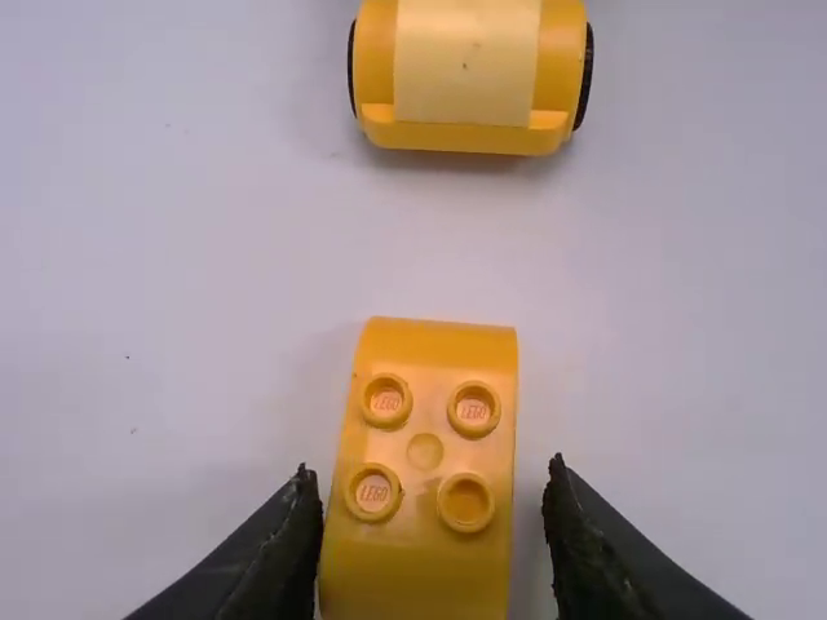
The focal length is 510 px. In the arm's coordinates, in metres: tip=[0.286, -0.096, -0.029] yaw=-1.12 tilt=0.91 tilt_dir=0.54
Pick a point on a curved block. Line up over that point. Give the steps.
Curved block: pixel (424, 452)
Spot straight below the gripper: (427, 497)
Offset right in the picture ≈ 0.001 m
Offset up in the picture ≈ 0.006 m
Picture right, in the arm's axes = (cos(yaw), sin(yaw)) = (cos(-1.12), sin(-1.12)) = (0.436, -0.900)
Picture up, in the arm's axes = (-sin(yaw), cos(yaw)) = (0.900, 0.436)
Move = offset right × picture right + offset up × picture up = 0.001 × (0.436, -0.900) + 0.006 × (0.900, 0.436) = (0.006, 0.002) m
New position = tip + move = (0.286, -0.096) + (0.006, 0.002) = (0.292, -0.094) m
Distance to move = √(0.006² + 0.002²) = 0.006 m
Lined up to begin with (within 0.02 m)? 0.006 < 0.02, so yes
